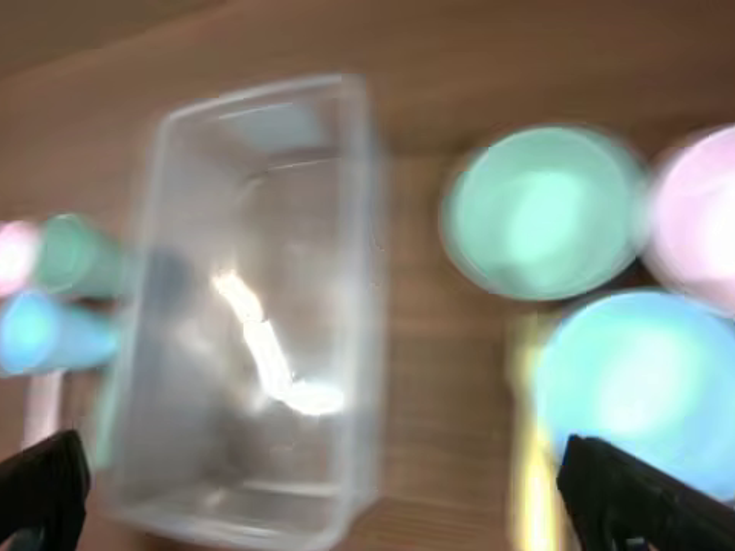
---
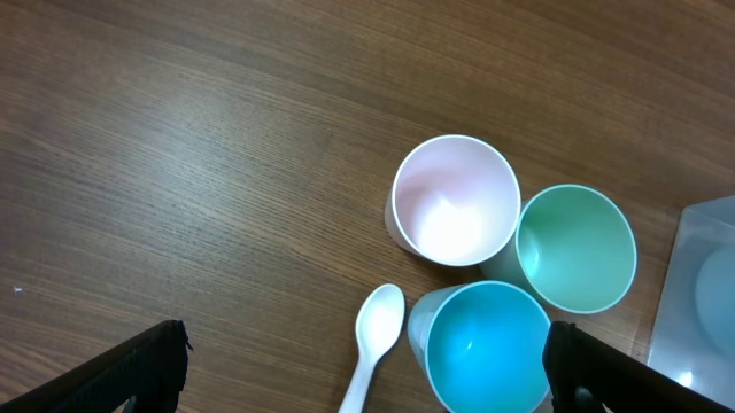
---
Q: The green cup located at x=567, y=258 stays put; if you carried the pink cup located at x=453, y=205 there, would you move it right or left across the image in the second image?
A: right
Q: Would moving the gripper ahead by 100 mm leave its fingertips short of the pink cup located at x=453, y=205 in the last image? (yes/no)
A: yes
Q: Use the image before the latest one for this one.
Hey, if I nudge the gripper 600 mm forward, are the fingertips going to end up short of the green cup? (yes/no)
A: no
